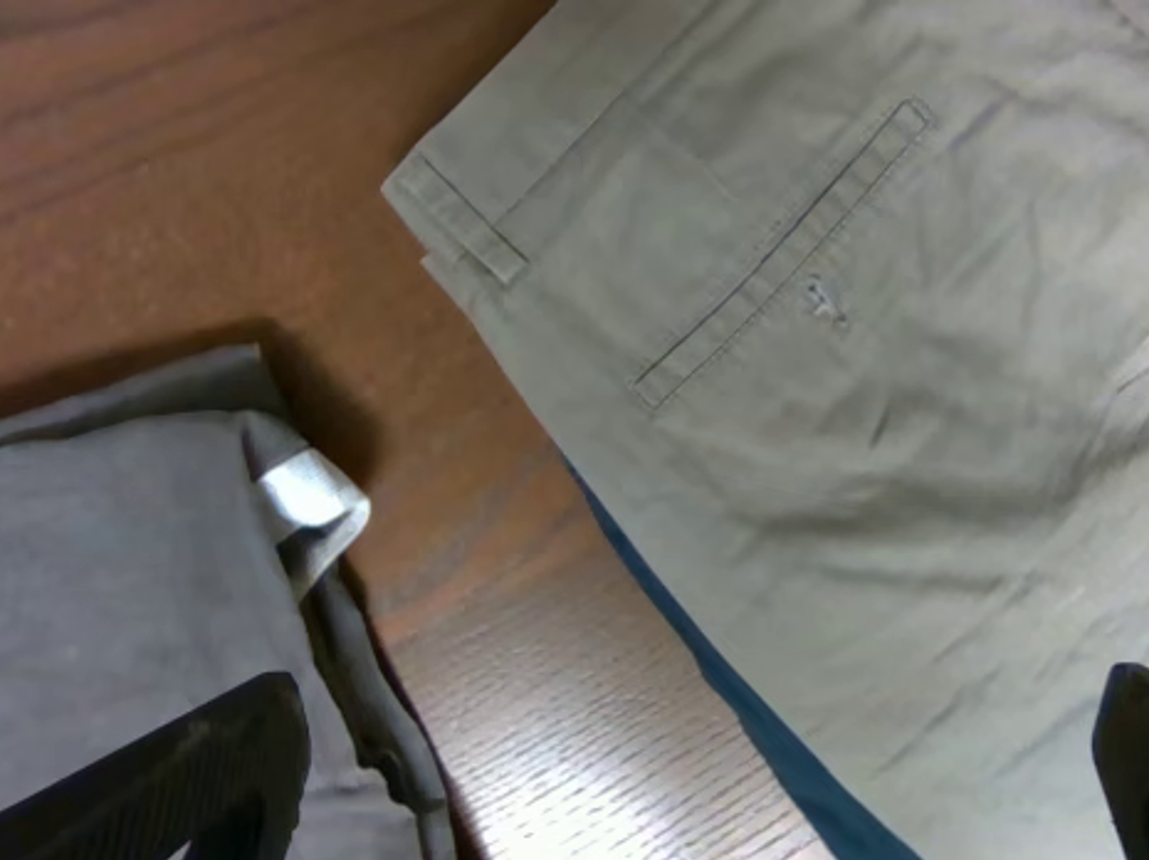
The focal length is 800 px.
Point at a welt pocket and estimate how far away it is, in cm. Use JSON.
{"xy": [705, 342], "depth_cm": 27.3}
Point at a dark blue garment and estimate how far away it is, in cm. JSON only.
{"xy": [875, 841], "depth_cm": 30.8}
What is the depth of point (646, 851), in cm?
30.8
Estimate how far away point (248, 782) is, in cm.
8.7
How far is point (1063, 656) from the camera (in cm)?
29.8
